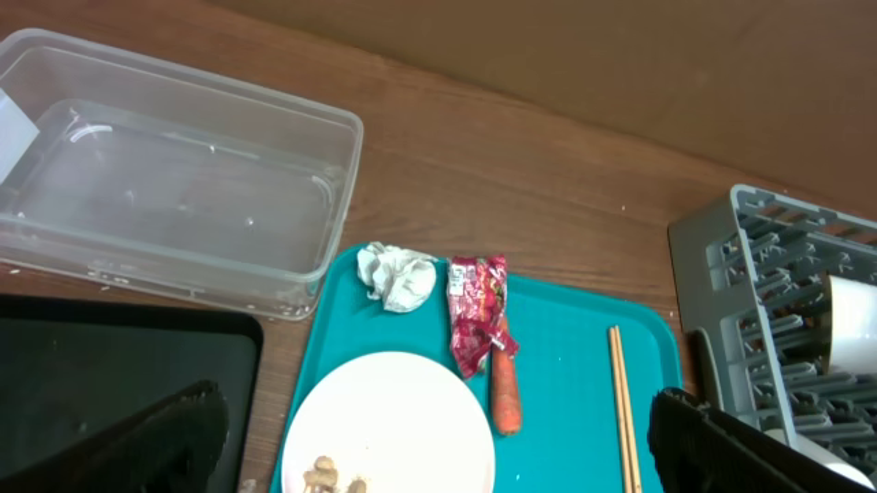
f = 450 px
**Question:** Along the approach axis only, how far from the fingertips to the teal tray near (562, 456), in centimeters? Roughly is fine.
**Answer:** About 24 cm.

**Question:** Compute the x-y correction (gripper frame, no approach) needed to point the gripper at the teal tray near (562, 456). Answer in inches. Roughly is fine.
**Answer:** It's 5 in right and 12 in down in the gripper's frame.

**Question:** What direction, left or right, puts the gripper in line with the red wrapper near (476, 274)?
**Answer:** Right, that's it.

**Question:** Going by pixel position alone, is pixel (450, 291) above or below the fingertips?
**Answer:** In the camera image, pixel (450, 291) is above the fingertips.

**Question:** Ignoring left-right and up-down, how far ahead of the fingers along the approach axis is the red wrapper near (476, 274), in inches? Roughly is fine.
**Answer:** 14 in from the fingertips.

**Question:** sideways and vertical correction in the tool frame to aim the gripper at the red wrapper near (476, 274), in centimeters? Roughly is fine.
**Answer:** Move 4 cm right and 16 cm down.

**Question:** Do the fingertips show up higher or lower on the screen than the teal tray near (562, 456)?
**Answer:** The fingertips are higher in the image.

